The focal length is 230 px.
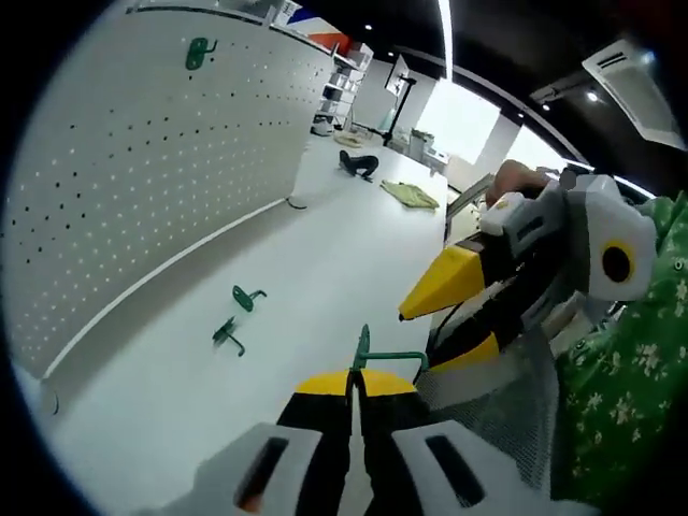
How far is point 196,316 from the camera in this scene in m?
0.250

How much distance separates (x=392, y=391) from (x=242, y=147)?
39.2 centimetres

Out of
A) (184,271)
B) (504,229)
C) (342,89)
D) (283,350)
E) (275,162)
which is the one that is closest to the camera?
(504,229)

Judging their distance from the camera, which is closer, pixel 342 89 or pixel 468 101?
pixel 342 89

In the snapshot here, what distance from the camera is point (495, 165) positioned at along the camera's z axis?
4368mm

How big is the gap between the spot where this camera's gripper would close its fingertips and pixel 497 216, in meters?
0.111

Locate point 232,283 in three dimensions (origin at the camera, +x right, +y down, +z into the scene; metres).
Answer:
(-0.182, 0.030, 0.314)

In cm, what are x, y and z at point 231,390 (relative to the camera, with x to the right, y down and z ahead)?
(-13.8, 14.6, 20.5)

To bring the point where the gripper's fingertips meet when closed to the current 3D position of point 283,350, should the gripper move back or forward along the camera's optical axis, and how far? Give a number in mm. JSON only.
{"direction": "forward", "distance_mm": 145}

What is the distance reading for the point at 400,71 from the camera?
1.442 m

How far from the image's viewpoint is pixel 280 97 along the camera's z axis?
306 mm

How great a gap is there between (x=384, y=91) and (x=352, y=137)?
4.094m

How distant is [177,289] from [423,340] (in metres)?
0.404

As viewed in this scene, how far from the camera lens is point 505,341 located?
0.118 metres

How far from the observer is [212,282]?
0.987ft

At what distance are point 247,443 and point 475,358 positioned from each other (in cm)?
12.7

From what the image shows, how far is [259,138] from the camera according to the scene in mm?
334

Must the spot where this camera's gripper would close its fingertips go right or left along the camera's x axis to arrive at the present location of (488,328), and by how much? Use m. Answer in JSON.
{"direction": "right", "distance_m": 0.086}

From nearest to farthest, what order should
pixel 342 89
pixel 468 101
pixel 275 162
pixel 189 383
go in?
pixel 189 383 → pixel 275 162 → pixel 342 89 → pixel 468 101

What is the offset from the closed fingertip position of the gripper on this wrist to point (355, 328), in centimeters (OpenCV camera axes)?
(0.8, 4.8, 21.3)

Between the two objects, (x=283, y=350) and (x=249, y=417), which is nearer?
(x=249, y=417)

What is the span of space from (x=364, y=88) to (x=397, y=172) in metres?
4.736

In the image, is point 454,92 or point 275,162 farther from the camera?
point 454,92

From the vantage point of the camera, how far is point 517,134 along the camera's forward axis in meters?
3.766

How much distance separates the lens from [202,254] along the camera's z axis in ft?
1.077

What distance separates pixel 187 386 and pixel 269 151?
1.350ft

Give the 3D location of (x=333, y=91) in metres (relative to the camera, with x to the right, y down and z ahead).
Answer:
(-0.344, -3.336, 3.477)
